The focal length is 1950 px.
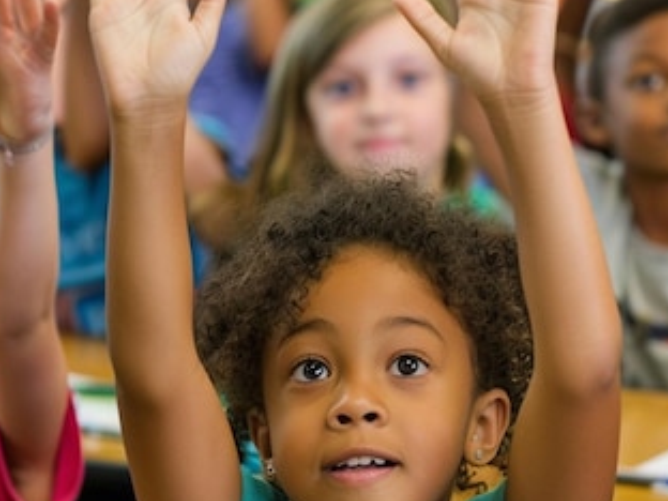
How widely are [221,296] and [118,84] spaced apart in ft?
0.94

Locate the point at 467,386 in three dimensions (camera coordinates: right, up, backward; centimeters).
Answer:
(11, -11, -155)

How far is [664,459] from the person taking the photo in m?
2.31

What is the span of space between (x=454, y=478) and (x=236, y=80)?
3416 mm

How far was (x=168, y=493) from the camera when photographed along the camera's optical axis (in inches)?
58.8

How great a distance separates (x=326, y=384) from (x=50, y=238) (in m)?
0.42

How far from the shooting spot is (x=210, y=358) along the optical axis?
65.6 inches

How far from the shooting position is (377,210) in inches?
63.6

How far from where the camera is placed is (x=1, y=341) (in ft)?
6.12

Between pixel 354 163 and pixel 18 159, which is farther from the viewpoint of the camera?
pixel 354 163

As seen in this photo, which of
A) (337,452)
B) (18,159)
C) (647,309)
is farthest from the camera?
(647,309)

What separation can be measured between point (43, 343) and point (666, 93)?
1.36 m

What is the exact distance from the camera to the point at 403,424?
4.88ft

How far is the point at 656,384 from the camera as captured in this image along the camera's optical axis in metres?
2.92

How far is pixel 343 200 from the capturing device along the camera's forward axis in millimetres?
1638

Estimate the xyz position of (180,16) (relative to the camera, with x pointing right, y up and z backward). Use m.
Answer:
(-0.11, 0.18, -1.46)

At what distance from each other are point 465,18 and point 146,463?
0.41 metres

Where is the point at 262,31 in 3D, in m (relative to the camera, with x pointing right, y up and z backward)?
(-0.19, 0.57, -5.06)

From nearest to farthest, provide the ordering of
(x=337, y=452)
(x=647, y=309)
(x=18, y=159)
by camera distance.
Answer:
1. (x=337, y=452)
2. (x=18, y=159)
3. (x=647, y=309)

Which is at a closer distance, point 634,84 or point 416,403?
point 416,403

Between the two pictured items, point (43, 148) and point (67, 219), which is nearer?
point (43, 148)

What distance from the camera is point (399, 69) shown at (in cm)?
308

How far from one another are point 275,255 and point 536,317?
0.29 metres
